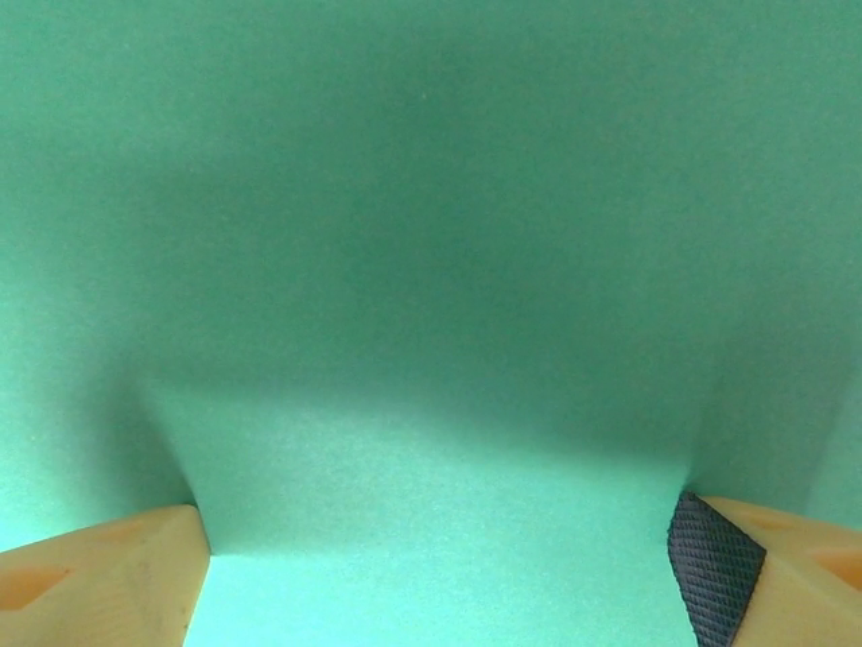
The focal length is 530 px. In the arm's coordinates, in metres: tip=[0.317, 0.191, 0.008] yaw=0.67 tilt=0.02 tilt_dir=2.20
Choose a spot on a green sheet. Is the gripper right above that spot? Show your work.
Green sheet: at (418, 289)
Going straight down, the gripper lands at: (441, 523)
Gap right in the image ~ -0.003 m
Gap up in the image ~ 0.044 m
Image right, in the arm's axes = (cos(yaw), sin(yaw)) = (cos(0.67), sin(0.67)) = (0.784, 0.621)
Image up, in the arm's axes = (-sin(yaw), cos(yaw)) = (-0.621, 0.784)
Move = gap right * image right + gap up * image up = -0.003 * (0.784, 0.621) + 0.044 * (-0.621, 0.784) = (-0.030, 0.033) m
Target = tip + move = (0.317, 0.191) + (-0.030, 0.033) = (0.287, 0.224) m
Distance to move = sqrt((-0.030)**2 + 0.033**2) = 0.045 m
Lined up (within 0.02 m)? 0.045 >= 0.02, so no
